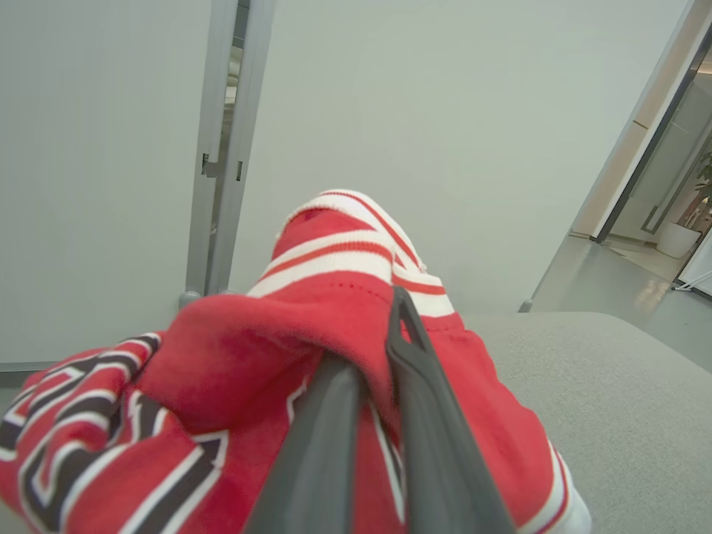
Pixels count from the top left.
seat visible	yep
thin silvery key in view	nope
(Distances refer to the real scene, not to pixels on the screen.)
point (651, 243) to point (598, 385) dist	180.9 in
